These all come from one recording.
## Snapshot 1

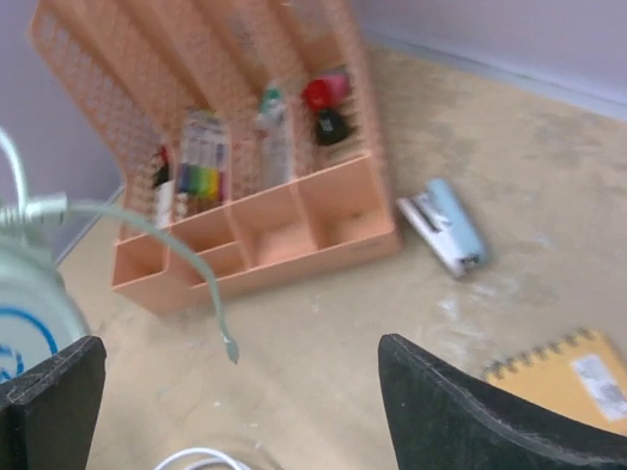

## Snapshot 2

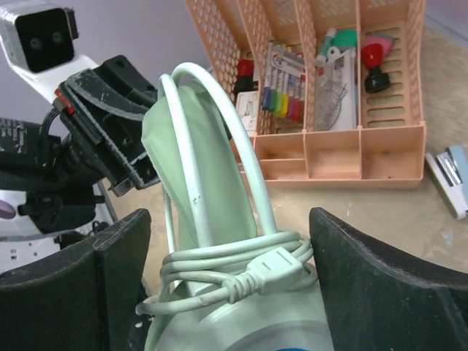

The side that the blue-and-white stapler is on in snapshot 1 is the right.
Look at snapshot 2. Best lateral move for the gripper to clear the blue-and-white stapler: left.
